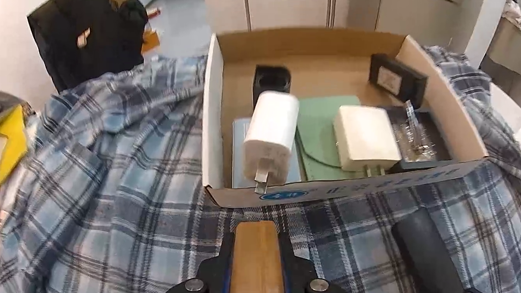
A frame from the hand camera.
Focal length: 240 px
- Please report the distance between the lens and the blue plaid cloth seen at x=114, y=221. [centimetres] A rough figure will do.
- 15 cm
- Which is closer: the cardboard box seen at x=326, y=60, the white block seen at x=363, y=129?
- the white block
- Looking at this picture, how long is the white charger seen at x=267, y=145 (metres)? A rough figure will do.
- 0.06 m
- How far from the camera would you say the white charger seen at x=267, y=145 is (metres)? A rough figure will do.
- 0.12 m
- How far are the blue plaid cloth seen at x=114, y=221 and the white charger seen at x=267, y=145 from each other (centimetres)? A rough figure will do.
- 12 cm
